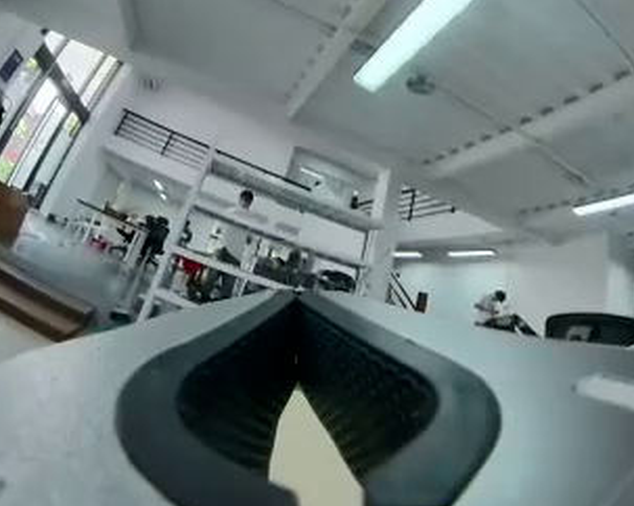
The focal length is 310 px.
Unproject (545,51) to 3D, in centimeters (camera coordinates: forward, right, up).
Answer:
(162.9, 163.2, 123.0)

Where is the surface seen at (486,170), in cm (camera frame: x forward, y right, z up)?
(351.9, 204.8, 87.1)

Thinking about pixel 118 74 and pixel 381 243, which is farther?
pixel 118 74

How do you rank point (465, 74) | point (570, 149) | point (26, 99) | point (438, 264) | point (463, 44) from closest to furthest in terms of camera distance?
point (463, 44), point (465, 74), point (570, 149), point (26, 99), point (438, 264)

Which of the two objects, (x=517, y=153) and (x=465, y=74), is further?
(x=517, y=153)

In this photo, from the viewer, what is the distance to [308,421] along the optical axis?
2.759 feet

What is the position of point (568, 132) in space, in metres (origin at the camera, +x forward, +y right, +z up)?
(2.212, 2.170, 0.839)

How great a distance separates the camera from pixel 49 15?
6.850 feet

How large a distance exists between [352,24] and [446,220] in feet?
15.832

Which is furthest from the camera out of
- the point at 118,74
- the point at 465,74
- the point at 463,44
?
the point at 118,74

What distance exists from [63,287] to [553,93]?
15.243ft

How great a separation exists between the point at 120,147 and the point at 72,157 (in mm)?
1020

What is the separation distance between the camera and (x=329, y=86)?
2.704 meters

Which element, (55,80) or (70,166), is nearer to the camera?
(55,80)

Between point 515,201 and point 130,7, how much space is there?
534.5 cm

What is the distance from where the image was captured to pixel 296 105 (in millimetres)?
2852

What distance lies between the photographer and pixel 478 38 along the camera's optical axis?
5.594 ft

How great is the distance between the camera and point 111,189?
6140 millimetres

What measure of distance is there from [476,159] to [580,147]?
108.2 cm

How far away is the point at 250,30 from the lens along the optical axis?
2134 millimetres

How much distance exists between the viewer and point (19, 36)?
7.953 feet

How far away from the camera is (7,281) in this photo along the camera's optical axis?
2.095m

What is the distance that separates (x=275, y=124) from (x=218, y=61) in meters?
0.926
